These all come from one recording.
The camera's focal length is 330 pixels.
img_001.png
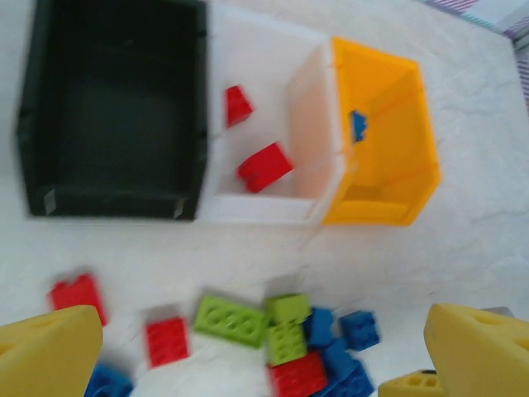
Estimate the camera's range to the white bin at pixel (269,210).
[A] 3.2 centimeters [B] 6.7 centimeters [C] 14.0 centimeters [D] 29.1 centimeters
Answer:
[D]
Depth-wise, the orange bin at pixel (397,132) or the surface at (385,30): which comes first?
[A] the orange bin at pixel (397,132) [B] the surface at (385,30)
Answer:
[A]
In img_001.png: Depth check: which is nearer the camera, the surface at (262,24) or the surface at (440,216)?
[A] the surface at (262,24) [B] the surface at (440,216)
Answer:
[A]
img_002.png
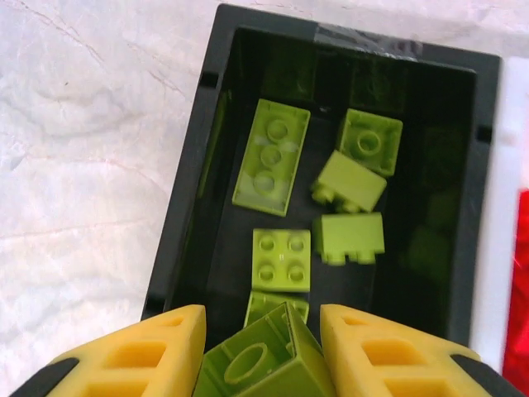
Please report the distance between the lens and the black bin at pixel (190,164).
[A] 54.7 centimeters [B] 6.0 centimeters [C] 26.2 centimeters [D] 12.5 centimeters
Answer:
[D]
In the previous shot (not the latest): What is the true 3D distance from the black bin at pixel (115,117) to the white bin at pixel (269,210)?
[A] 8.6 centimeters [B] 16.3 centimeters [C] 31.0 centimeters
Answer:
[B]
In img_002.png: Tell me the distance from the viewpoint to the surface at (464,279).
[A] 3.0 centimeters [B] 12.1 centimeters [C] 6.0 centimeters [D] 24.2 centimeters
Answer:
[B]
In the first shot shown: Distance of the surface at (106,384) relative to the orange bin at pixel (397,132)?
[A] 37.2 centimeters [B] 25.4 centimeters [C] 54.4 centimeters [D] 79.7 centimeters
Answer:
[A]
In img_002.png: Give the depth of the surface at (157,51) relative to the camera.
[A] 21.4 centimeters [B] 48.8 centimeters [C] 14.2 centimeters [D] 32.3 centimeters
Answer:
[A]
